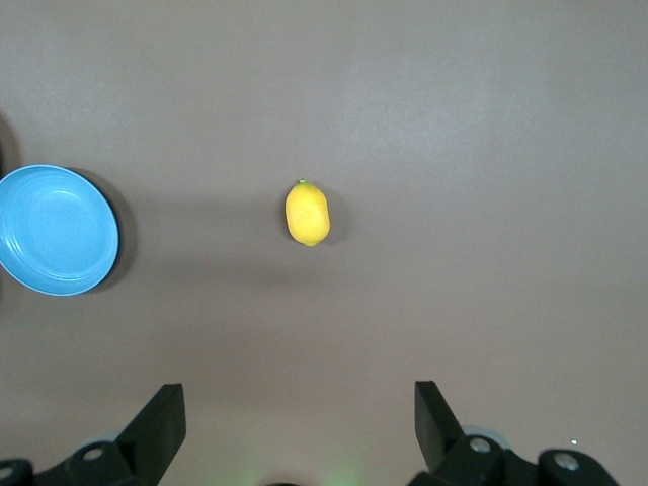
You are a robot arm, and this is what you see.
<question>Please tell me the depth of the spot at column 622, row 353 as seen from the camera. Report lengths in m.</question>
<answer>0.621</answer>
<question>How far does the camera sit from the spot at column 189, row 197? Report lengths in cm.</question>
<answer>58.8</answer>
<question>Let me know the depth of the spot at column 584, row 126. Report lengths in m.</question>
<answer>0.547</answer>
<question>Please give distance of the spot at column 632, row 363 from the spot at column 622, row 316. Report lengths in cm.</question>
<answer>8.7</answer>
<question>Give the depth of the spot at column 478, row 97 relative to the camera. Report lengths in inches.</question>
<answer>21.4</answer>
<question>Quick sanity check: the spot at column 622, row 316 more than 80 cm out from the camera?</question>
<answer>No.</answer>
